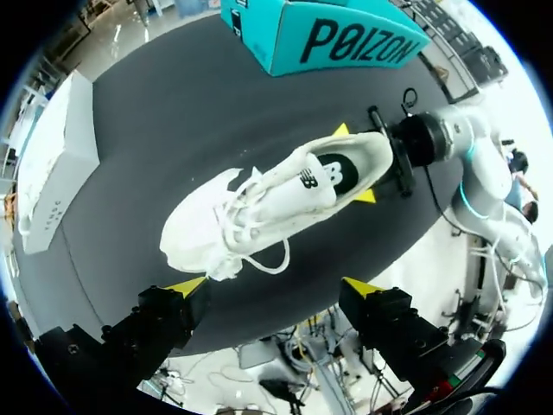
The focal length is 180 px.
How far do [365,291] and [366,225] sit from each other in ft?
0.735

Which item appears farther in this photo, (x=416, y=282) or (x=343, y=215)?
(x=416, y=282)

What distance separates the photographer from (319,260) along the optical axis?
265 millimetres

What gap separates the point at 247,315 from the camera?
0.823 ft

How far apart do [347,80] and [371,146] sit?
0.216 m

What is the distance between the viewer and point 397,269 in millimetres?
1172

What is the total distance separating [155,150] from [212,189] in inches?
5.72

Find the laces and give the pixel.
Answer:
[250,220]

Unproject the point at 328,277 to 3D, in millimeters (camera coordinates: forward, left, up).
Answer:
(268, -82, -104)

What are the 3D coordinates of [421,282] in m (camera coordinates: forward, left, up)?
(1.238, -1.373, -0.666)

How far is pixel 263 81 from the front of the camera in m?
0.250

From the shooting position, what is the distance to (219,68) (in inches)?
9.35

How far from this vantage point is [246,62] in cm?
24.4

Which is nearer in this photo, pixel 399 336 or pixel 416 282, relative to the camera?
pixel 399 336

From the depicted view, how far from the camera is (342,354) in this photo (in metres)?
0.807

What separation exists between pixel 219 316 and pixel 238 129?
28.9 cm

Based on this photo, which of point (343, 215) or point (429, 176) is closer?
point (343, 215)

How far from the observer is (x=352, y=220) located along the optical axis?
0.272m
